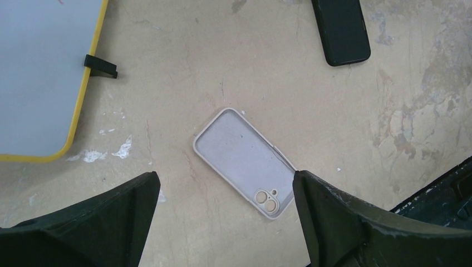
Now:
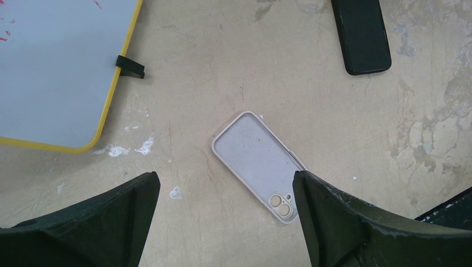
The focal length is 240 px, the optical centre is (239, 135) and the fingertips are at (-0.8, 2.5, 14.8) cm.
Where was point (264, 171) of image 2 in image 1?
[248, 168]
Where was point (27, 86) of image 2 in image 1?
out of view
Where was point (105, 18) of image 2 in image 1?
[68, 14]
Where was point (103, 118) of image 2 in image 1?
[75, 122]
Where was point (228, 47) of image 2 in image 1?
[205, 42]
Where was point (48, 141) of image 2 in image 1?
[12, 151]
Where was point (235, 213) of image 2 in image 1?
[221, 212]
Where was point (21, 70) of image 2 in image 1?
out of view
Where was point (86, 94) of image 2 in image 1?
[53, 98]
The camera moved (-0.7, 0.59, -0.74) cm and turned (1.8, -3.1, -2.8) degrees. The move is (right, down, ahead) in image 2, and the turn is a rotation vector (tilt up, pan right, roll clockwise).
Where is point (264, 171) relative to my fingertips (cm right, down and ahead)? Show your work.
Same point in image 1: (248, 168)
Lens distortion: small
Corrected for the turn = (248, 168) rotated by (-1.8, 3.1, 2.8) degrees = (259, 177)
Disparity in y = 177 − 171 = 6 px, too small to triangulate
Estimated depth ≈ 32.3 cm
Right of the camera = (x − centre x) × depth ÷ focal length = (264 − 239) × 32.3 ÷ 240 = 3.4 cm
Down from the camera = (y − centre y) × depth ÷ focal length = (171 − 135) × 32.3 ÷ 240 = 4.8 cm
From the fingertips = (right, down, depth) − fingertips = (3.4, 4.8, 32.3) − (-0.8, 2.5, 14.8) = (4.2, 2.3, 17.5) cm
Between the fingers? no
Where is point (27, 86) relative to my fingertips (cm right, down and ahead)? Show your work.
Same point in image 1: out of view, so can't triangulate
Estimated depth ≈ 20.7 cm
Right of the camera ≈ -18.6 cm
Down from the camera ≈ -4.3 cm
From the fingertips = (right, down, depth) − fingertips = (-18.6, -4.3, 20.7) − (-0.8, 2.5, 14.8) = (-17.8, -6.8, 5.9) cm
Between the fingers? no
